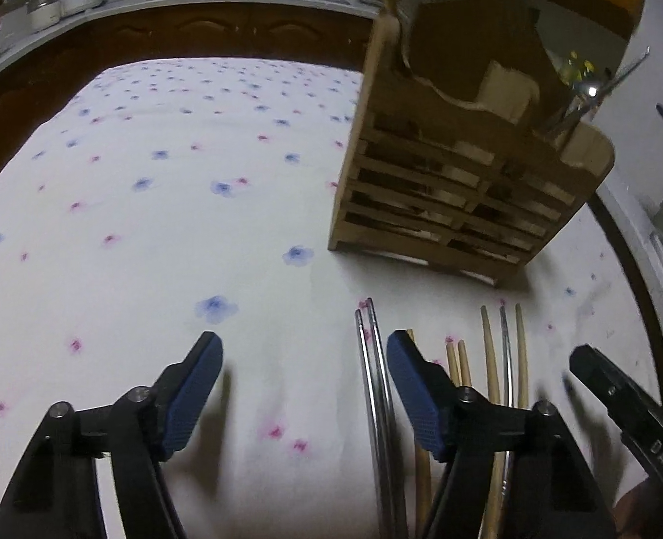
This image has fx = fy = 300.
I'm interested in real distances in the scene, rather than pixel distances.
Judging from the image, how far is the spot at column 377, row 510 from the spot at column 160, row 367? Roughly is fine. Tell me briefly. Straight line: 128 mm.
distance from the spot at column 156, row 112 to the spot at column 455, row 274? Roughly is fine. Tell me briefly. That's roughly 317 mm.
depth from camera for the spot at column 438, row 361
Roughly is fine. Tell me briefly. 163 mm.
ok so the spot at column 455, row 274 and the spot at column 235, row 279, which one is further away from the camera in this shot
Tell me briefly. That would be the spot at column 455, row 274.
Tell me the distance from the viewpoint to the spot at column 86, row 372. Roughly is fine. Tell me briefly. I'd estimate 109 mm.
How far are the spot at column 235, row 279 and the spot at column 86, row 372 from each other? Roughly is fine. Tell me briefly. approx 101 mm
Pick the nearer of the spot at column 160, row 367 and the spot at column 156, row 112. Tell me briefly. Closer: the spot at column 160, row 367
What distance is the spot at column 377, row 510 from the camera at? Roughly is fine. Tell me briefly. It's 110 mm away.
